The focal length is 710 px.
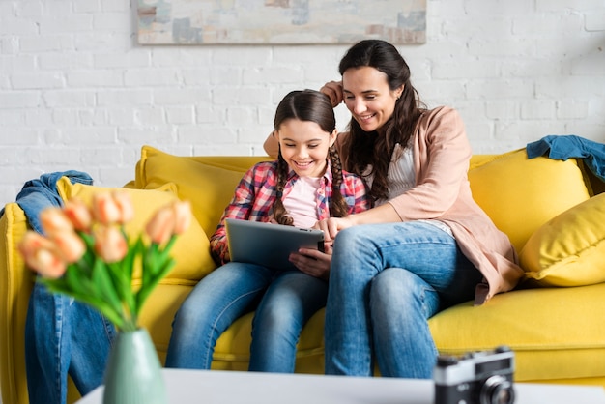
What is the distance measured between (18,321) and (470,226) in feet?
3.89

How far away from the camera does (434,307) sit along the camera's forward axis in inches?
69.7

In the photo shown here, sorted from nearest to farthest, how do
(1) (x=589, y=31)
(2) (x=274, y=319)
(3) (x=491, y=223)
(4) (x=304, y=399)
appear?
(4) (x=304, y=399)
(2) (x=274, y=319)
(3) (x=491, y=223)
(1) (x=589, y=31)

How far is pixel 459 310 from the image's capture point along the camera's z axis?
1727 millimetres

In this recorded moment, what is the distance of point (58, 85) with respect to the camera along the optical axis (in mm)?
3059

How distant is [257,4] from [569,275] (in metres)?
1.74

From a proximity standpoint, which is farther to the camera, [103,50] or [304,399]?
[103,50]

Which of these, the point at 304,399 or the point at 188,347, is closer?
the point at 304,399

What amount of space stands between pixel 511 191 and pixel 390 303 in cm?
78

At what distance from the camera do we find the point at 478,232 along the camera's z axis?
1888 millimetres

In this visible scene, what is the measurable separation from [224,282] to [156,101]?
1433mm

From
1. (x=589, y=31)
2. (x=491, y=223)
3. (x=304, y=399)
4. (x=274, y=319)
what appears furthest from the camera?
(x=589, y=31)

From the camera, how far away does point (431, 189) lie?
1.91 meters

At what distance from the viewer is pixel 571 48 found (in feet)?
9.31

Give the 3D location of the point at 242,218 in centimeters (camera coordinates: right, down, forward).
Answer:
(-18, 5, 211)

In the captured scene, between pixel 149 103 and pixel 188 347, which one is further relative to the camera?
pixel 149 103

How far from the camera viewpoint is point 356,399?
107cm

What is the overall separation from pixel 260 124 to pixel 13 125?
109 cm

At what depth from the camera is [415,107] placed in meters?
2.15

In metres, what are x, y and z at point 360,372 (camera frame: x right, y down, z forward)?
(0.13, 0.38, 1.58)

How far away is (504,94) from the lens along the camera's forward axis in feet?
9.46

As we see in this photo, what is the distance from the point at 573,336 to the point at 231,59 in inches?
73.5

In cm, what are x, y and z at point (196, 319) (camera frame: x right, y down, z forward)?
(-25, 28, 169)
